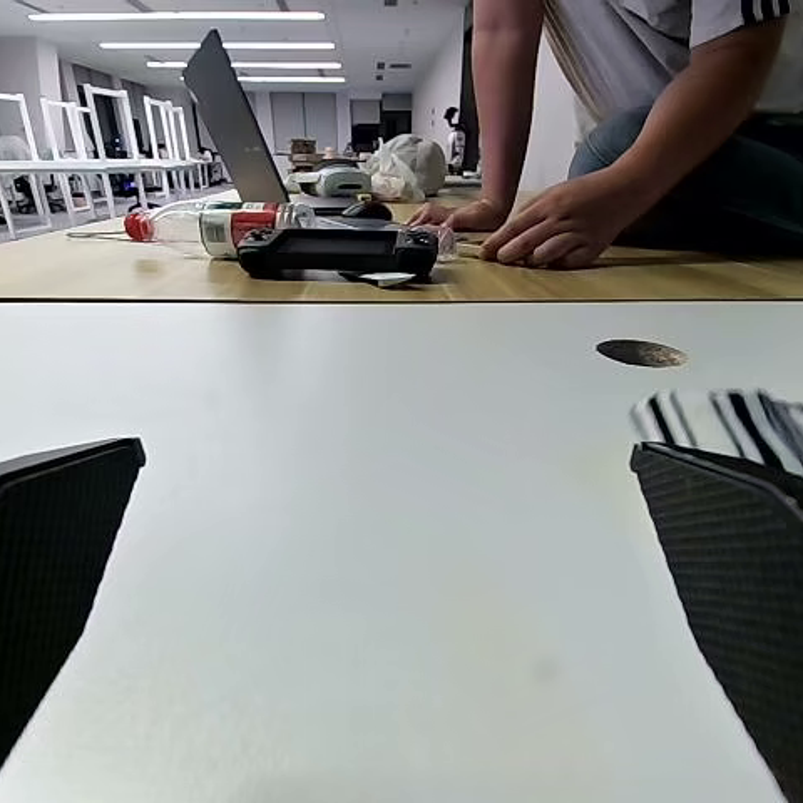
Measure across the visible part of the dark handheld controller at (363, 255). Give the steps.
Real size ≈ 19.5 cm
Endpoints: (238, 255), (437, 255)
Size in the image = 437 − 238 = 199 px
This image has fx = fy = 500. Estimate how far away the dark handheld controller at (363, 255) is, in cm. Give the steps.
Depth = focal length × real size / size in the image = 500 × 19.5 / 199 = 49.0 cm
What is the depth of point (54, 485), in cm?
7.2
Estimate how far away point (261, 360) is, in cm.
30.6
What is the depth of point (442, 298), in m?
0.452
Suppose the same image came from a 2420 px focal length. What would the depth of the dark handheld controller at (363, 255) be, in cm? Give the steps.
Depth = focal length × real size / size in the image = 2420 × 19.5 / 199 = 237.1 cm
